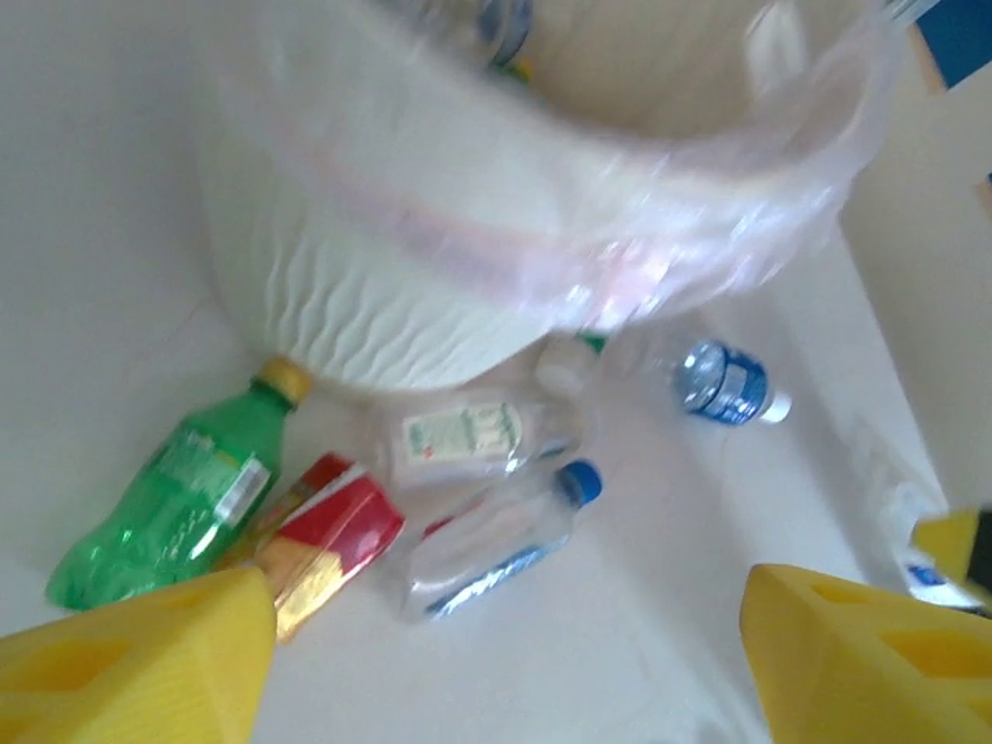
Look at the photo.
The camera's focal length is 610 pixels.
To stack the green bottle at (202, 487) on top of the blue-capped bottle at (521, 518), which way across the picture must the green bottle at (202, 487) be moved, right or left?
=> right
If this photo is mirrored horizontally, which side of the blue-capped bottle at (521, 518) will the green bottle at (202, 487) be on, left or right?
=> right
